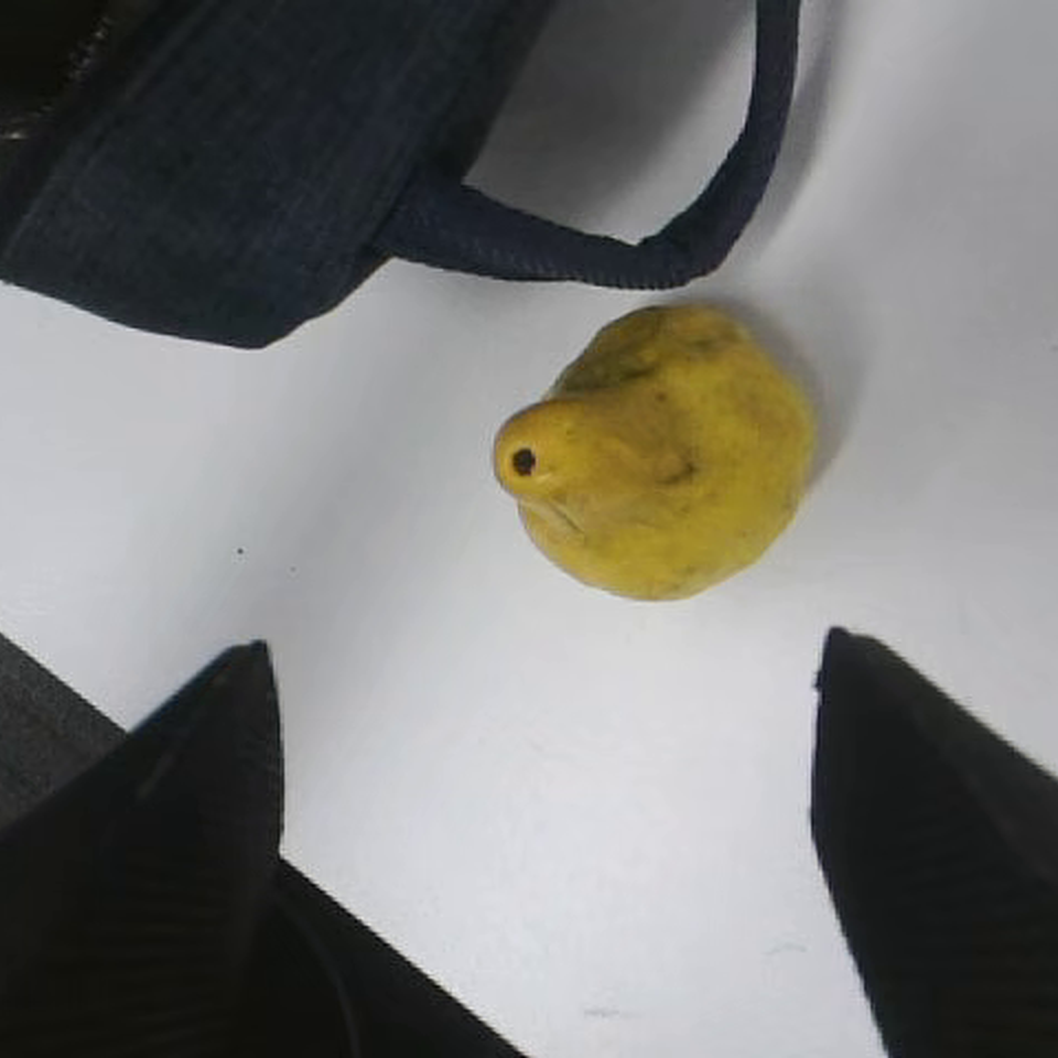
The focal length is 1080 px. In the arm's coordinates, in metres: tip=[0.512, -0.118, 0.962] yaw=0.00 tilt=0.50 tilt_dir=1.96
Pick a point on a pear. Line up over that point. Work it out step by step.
Pear: pixel (653, 474)
Going straight down, the gripper lands at: (651, 610)
Error right in the picture: about 0.003 m
Error up in the picture: about 0.032 m
Picture right, in the arm's axes = (cos(yaw), sin(yaw)) = (cos(0.00), sin(0.00)) = (1.000, 0.000)
Picture up, in the arm's axes = (-sin(yaw), cos(yaw)) = (0.000, 1.000)
Move = error right * picture right + error up * picture up = 0.003 * (1.000, 0.000) + 0.032 * (0.000, 1.000) = (0.003, 0.032) m
New position = tip + move = (0.512, -0.118) + (0.003, 0.032) = (0.515, -0.086) m
Distance to move = sqrt(0.003^2 + 0.032^2) = 0.032 m
Already lined up (within 0.02 m)? 0.032 >= 0.02, so no
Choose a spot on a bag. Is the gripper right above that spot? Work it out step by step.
Bag: pixel (247, 153)
Going straight down, the gripper lands at: (651, 610)
Error right in the picture: about -0.049 m
Error up in the picture: about 0.076 m
Picture right, in the arm's axes = (cos(yaw), sin(yaw)) = (cos(0.00), sin(0.00)) = (1.000, 0.000)
Picture up, in the arm's axes = (-sin(yaw), cos(yaw)) = (0.000, 1.000)
Move = error right * picture right + error up * picture up = -0.049 * (1.000, 0.000) + 0.076 * (0.000, 1.000) = (-0.049, 0.076) m
New position = tip + move = (0.512, -0.118) + (-0.049, 0.076) = (0.463, -0.042) m
Distance to move = sqrt((-0.049)^2 + 0.076^2) = 0.090 m
Lined up (within 0.02 m)? 0.090 >= 0.02, so no
